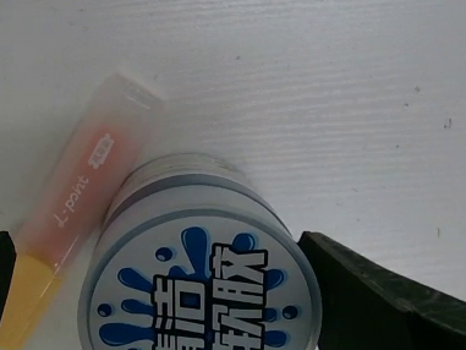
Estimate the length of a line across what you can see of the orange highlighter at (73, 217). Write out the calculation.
Real size ≈ 2.4 cm
Endpoints: (40, 199), (94, 229)
Apparent size = √((94 - 40)² + (229 - 199)²) = 62 px
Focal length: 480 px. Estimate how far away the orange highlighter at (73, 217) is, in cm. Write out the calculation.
Distance = focal length · real size / apparent size = 480 · 2.4 / 62 = 18.6 cm
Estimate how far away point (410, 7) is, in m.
0.170
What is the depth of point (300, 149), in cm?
18.2
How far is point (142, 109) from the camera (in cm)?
17.7
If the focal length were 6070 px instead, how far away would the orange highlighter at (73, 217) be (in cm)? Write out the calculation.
Distance = focal length · real size / apparent size = 6070 · 2.4 / 62 = 235.0 cm
